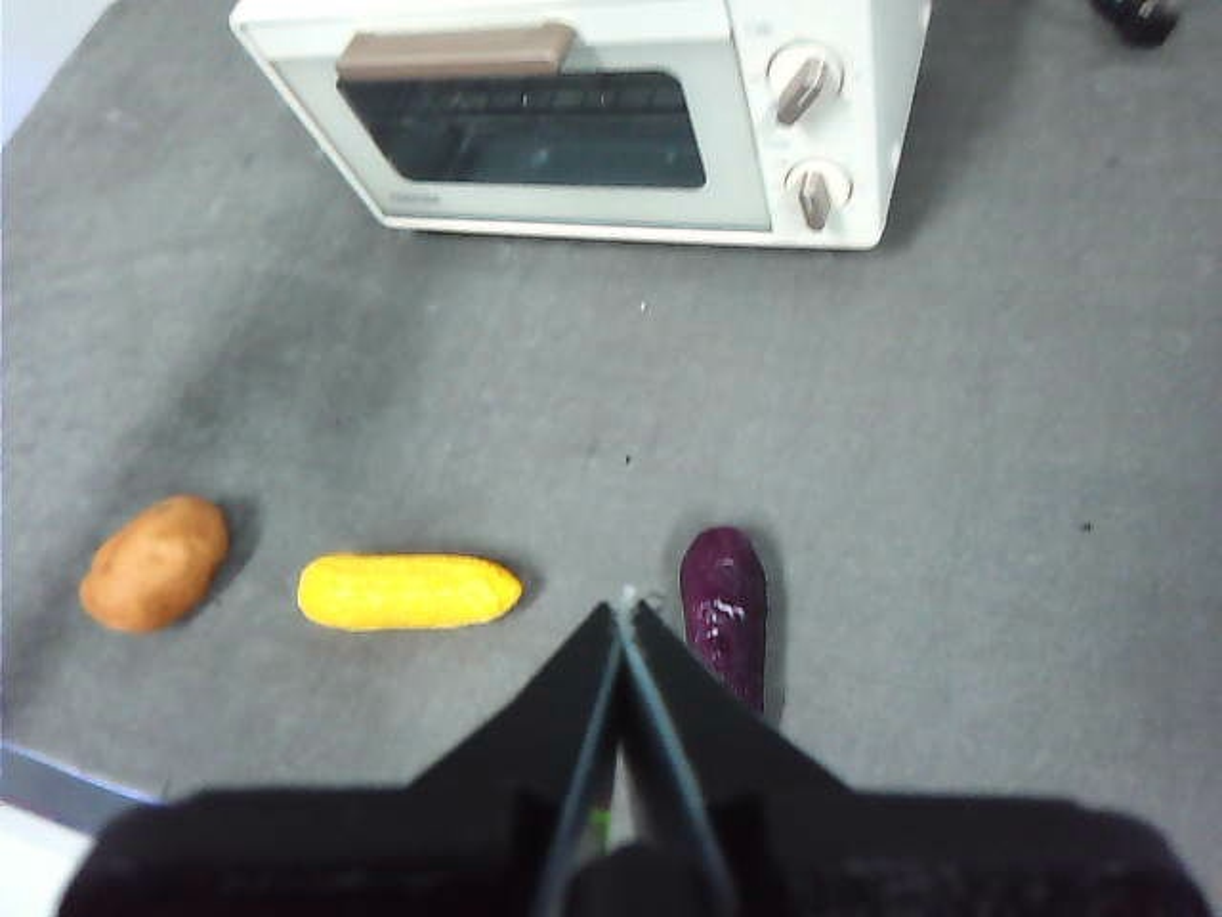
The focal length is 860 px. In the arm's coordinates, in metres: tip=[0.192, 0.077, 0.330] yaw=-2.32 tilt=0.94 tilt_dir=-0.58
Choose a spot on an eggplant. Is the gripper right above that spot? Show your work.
Eggplant: pixel (726, 600)
Spot straight below the gripper: (778, 864)
Offset right in the picture ~ -0.012 m
Offset up in the picture ~ 0.112 m
Picture right, in the arm's axes = (cos(yaw), sin(yaw)) = (cos(-2.32), sin(-2.32)) = (-0.681, -0.732)
Picture up, in the arm's axes = (-sin(yaw), cos(yaw)) = (0.732, -0.681)
Move = offset right * picture right + offset up * picture up = -0.012 * (-0.681, -0.732) + 0.112 * (0.732, -0.681) = (0.090, -0.067) m
Goal = tip + move = (0.192, 0.077) + (0.090, -0.067) = (0.282, 0.010) m
Distance to move = sqrt(0.090**2 + (-0.067)**2) = 0.112 m
Lined up (within 0.02 m)? 0.112 >= 0.02, so no
